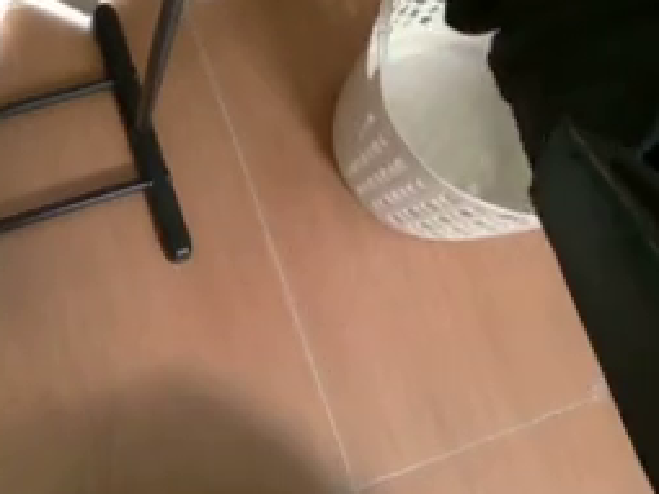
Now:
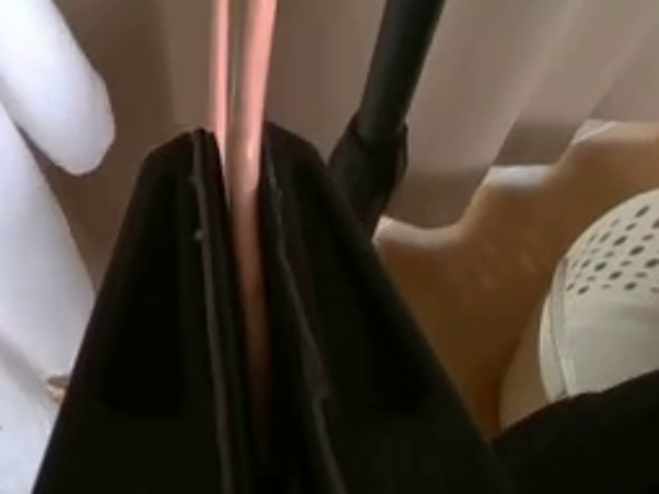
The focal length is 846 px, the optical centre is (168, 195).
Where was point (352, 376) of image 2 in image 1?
on the gripper
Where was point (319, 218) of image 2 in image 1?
on the gripper
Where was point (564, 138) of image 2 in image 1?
out of view
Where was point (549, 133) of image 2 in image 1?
out of view
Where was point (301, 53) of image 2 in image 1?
out of view
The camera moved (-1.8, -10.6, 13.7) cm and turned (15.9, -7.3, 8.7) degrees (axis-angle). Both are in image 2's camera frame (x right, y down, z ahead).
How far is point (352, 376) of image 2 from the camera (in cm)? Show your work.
In image 1: it moves with the camera, so can't triangulate
Estimated depth ≈ 8.8 cm
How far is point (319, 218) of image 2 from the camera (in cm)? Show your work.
In image 1: it moves with the camera, so can't triangulate
Estimated depth ≈ 11.0 cm
